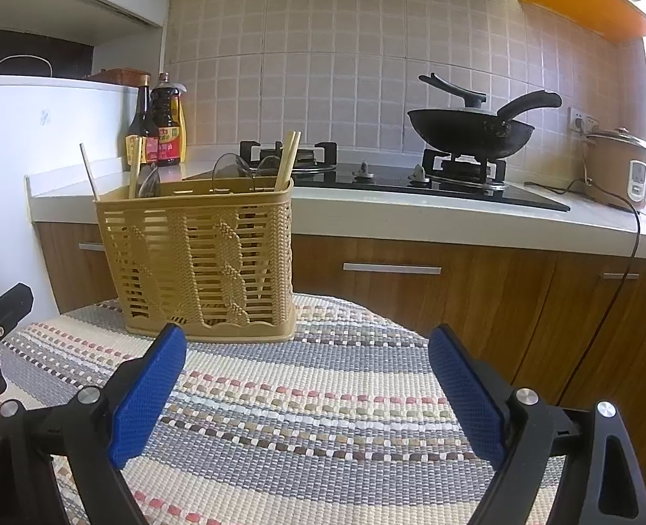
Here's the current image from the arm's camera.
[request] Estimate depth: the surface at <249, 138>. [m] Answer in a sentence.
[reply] In this image, the depth of the surface at <249, 138> is roughly 0.958 metres.
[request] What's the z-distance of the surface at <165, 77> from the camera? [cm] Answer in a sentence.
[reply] In camera coordinates, the surface at <165, 77> has a depth of 76.7 centimetres.
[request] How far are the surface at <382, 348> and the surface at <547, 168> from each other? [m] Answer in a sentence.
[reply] The distance separating the surface at <382, 348> and the surface at <547, 168> is roughly 1.057 metres.
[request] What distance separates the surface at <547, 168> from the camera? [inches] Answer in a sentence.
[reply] From where the picture was taken, the surface at <547, 168> is about 36.1 inches away.
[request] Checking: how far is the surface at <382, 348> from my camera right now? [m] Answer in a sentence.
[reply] In this image, the depth of the surface at <382, 348> is roughly 0.294 metres.
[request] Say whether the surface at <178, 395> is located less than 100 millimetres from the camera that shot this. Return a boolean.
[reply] False
